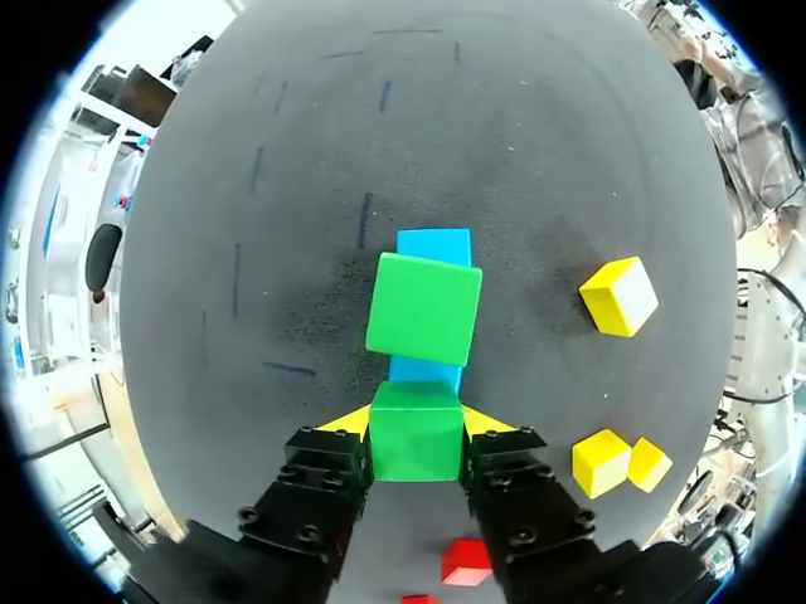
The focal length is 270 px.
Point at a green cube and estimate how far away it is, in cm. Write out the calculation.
Position in the image: (423, 308)
Edge pixels: (373, 300), (475, 318)
Span in the image = sqrt((475 - 373)^2 + (318 - 300)^2) = 104 px
True span: about 2.9 cm
Distance = focal length * true span / span in the image = 270 * 2.9 / 104 = 7.5 cm
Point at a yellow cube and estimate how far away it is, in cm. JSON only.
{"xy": [620, 296], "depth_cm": 9.9}
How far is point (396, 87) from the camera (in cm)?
13.0
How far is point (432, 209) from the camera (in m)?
0.132
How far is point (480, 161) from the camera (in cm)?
13.0
